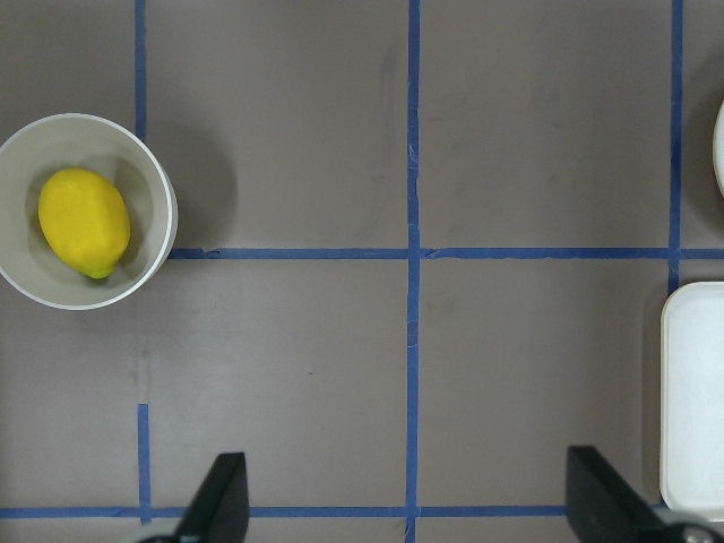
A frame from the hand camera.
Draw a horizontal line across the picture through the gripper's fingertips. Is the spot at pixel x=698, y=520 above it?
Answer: no
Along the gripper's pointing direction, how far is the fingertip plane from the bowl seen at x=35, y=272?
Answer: 27.0cm
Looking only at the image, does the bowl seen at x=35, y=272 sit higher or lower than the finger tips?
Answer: higher
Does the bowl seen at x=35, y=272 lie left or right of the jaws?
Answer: left
